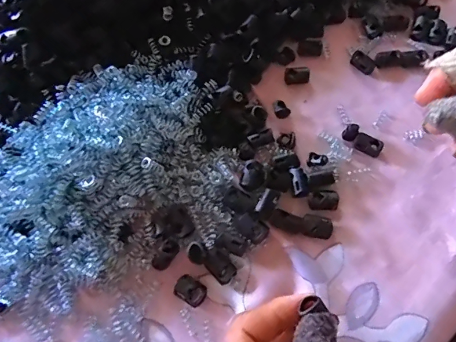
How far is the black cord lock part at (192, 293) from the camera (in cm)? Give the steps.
Opposite edges: (176, 281), (205, 300)
Real size ~ 2.1 cm
Size in pixels = sqrt((205 - 176)**2 + (300 - 281)**2) = 35 px
Focal length ~ 410 px
Depth = focal length * real size / size in pixels = 410 * 2.1 / 35 = 24.6 cm
